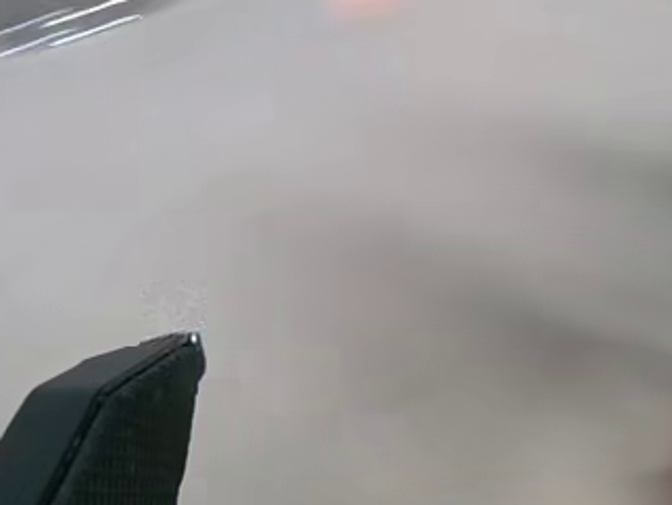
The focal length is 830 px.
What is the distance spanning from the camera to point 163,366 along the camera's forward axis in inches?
3.54

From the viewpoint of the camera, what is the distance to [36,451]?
0.231ft

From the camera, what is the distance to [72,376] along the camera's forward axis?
8.4cm

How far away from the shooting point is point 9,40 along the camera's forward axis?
1.715 feet

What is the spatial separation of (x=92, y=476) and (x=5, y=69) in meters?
0.479

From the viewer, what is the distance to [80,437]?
0.072m

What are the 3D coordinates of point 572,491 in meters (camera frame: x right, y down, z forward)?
(0.068, 0.069, 0.228)

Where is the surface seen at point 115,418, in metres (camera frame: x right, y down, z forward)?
(-0.020, 0.015, 0.077)

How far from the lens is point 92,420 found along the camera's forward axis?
2.91 inches

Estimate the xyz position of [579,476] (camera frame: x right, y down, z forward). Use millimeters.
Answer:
(71, 66, 232)

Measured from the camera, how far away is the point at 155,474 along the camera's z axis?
8.4 centimetres

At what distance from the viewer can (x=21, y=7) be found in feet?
1.690

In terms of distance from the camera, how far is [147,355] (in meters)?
0.090
